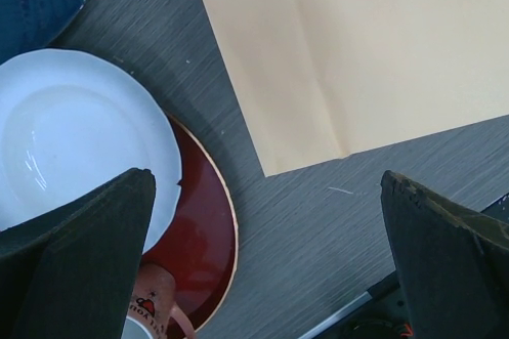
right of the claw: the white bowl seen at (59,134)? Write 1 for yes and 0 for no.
0

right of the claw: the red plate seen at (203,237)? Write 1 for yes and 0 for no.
0

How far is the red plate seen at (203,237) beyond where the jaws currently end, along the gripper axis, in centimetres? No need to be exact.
9

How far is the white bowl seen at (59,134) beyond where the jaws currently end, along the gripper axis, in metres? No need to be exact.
0.16

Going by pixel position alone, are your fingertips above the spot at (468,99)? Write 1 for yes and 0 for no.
0

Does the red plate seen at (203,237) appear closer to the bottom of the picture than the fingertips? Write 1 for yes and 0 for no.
1

